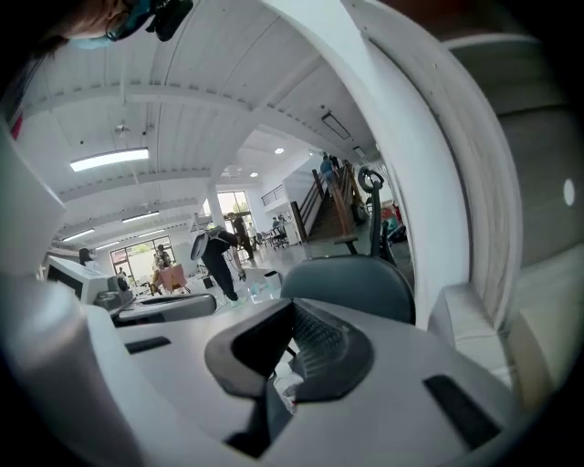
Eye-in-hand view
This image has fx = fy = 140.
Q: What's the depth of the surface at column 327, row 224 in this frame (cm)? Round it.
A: around 391 cm
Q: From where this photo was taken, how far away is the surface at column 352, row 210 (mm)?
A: around 4013 mm
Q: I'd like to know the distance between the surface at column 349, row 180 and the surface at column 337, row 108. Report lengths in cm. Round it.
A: around 260 cm
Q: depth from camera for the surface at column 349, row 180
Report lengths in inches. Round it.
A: around 172 in
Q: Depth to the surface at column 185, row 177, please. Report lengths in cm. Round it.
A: around 262 cm
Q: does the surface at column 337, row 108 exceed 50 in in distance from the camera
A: yes
